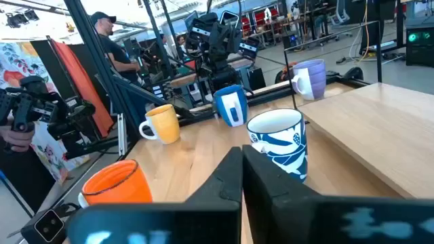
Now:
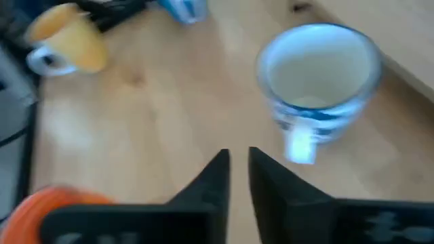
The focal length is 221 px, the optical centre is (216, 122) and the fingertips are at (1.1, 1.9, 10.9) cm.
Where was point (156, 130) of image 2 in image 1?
[189, 172]
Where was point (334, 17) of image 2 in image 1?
[320, 127]
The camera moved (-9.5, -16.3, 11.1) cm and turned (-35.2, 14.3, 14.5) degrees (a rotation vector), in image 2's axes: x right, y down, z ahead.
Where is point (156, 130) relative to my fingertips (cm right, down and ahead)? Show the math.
Same point in image 1: (189, 172)
Lens distortion: small
Corrected for the turn = (189, 172) rotated by (35.2, -14.3, -14.5) degrees = (123, 44)
Shift in y = 44 − 130 = -86 px
Pixels from centre = 44 − 122 = -78 px
Depth = (focal length × move down − pixels from centre × move ahead) / shift = (221 × (-16.3) − (-78) × 11.1) / (-86) = (-3602.3 − (-865.8)) / (-86) = -2736.5 / (-86) = 31.8 cm
Right of the camera = (x − centre x) × depth / focal length = (156 − 216) × 31.8 / 221 = -8.6 cm
Down from the camera = (y − centre y) × depth / focal length = (130 − 122) × 31.8 / 221 = 1.2 cm
From the fingertips = (right, down, depth) − fingertips = (-8.6, 1.2, 31.8) − (1.1, 1.9, 10.9) = (-9.7, -0.7, 20.9) cm
Between the fingers? no
